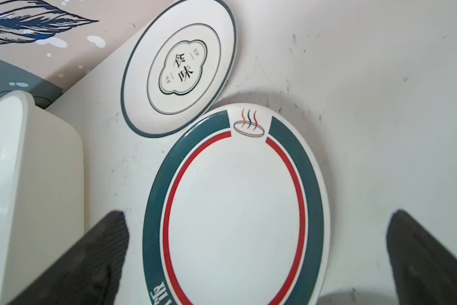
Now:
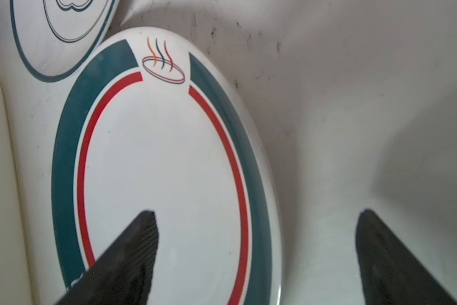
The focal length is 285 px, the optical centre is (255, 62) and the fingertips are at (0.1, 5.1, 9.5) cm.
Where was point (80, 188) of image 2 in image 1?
[166, 215]
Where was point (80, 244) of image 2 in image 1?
[162, 260]
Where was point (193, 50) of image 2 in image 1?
[276, 115]
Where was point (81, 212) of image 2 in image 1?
[165, 235]
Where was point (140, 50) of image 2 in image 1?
[235, 117]
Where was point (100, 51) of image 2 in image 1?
[206, 116]
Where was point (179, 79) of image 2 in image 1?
[259, 134]
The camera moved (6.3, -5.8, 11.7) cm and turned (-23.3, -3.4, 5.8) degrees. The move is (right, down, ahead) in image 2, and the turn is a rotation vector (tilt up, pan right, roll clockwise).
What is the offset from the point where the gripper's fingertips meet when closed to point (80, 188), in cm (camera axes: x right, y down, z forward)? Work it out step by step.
Same point in image 1: (166, 215)
Lens distortion: small
Corrected for the turn = (166, 215) rotated by (23.3, 3.4, -5.8) degrees = (202, 92)
Shift in x = 202 - 80 = 122 px
Pixels from centre = 202 - 255 = -53 px
Depth = (focal length × move right - pixels from centre × move ahead) / shift = (285 × 6.3 - (-53) × 11.7) / 122 = (1795.5 - (-620.1)) / 122 = 2415.6 / 122 = 19.8 cm
Right of the camera ≈ -12.2 cm
Down from the camera ≈ 8.2 cm
Offset = (right, down, depth) - fingertips = (-12.2, 8.2, 19.8) - (0.1, 5.1, 9.5) = (-12.3, 3.1, 10.3) cm
Between the fingers? no
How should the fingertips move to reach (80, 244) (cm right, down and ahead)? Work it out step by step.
Same point in image 1: (162, 260)
Lens distortion: small
Corrected for the turn = (162, 260) rotated by (23.3, 3.4, -5.8) degrees = (206, 124)
Shift in x = 206 - 80 = 126 px
Pixels from centre = 206 - 255 = -49 px
Depth = (focal length × move right - pixels from centre × move ahead) / shift = (285 × 6.3 - (-49) × 11.7) / 126 = (1795.5 - (-573.3)) / 126 = 2368.8 / 126 = 18.8 cm
Right of the camera ≈ -11.6 cm
Down from the camera ≈ 11.2 cm
Offset = (right, down, depth) - fingertips = (-11.6, 11.2, 18.8) - (0.1, 5.1, 9.5) = (-11.7, 6.1, 9.3) cm
Between the fingers? no
